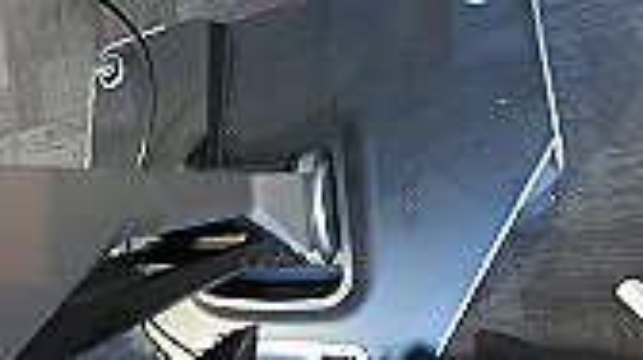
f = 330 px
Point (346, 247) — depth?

15.1 inches

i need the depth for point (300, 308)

15.4 inches

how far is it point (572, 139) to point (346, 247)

19.5 inches

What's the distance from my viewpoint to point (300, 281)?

17.0 inches

